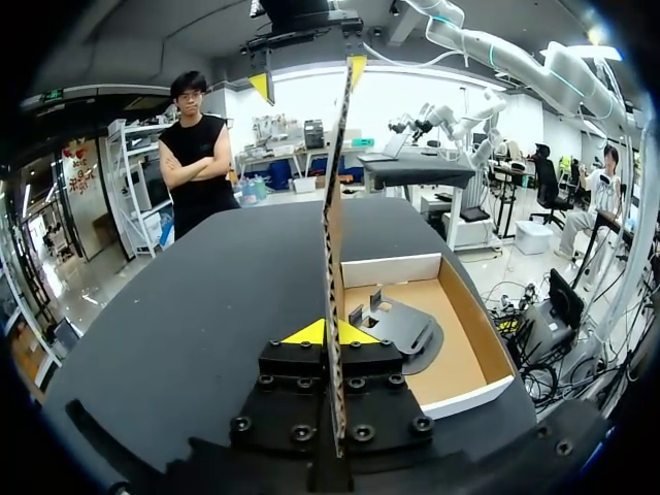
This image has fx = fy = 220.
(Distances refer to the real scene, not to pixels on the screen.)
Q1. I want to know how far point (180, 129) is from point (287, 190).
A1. 11.6 feet

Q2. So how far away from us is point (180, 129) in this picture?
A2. 2.8 feet

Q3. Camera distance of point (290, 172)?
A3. 14.4 feet

